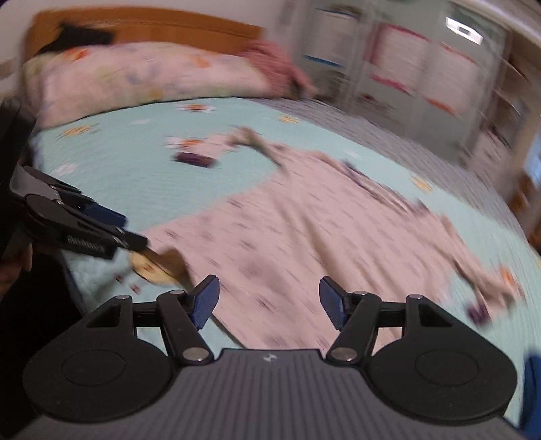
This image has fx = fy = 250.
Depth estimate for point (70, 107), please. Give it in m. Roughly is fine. I'd estimate 0.53 m.
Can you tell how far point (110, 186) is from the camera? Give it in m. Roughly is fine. Its depth is about 0.35 m.
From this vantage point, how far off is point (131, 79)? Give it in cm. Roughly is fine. Point (131, 79) sits about 68 cm away.
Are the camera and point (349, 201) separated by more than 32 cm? yes
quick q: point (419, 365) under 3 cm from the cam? no
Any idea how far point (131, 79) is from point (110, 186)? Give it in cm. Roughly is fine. approx 59 cm
